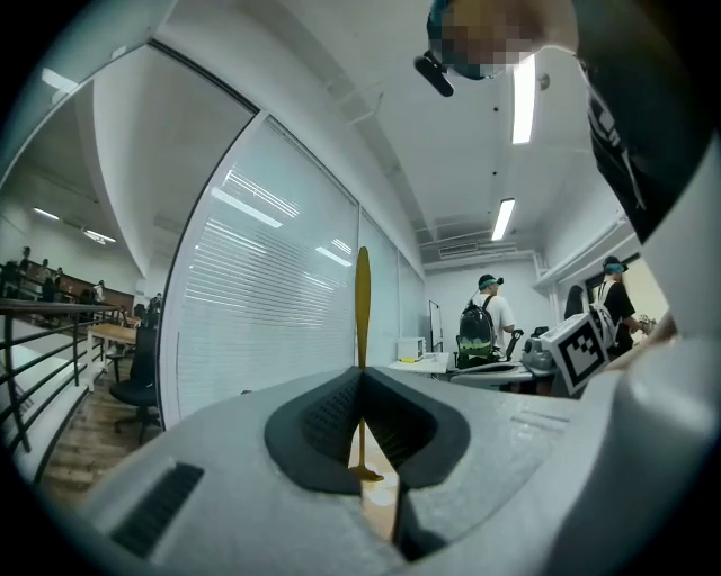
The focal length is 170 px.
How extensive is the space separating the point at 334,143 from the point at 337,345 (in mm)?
1682

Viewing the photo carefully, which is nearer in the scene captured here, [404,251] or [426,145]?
[426,145]

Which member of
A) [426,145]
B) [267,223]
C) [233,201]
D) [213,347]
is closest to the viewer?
[213,347]

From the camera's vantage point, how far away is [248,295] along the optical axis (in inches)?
25.01

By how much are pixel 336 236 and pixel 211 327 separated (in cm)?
95.5

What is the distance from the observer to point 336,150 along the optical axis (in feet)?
4.171

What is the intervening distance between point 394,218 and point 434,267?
221.2cm

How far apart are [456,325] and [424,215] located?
267.0 cm

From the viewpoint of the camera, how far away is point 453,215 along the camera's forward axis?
3.026m

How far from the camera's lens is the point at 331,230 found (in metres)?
1.171

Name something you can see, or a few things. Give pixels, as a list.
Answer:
- gold spoon (363,300)

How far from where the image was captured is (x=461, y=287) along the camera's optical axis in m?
3.906

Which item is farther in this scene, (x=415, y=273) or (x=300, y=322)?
(x=415, y=273)

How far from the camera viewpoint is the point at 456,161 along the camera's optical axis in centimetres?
187.1

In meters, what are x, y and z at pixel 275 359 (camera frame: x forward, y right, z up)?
(0.703, -0.395, -0.341)

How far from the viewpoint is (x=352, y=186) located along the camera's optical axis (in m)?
1.449

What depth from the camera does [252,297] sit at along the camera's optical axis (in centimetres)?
65.1

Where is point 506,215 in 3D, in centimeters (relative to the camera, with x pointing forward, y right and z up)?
(199.0, 218.5, 106.4)
